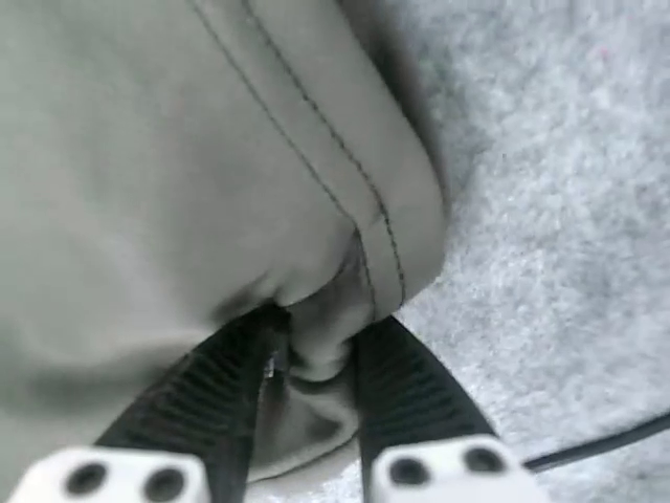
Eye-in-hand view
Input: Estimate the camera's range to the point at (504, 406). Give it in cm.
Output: 12.9 centimeters
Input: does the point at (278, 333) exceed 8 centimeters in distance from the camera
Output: Yep
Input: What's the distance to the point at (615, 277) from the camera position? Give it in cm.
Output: 10.8 centimeters
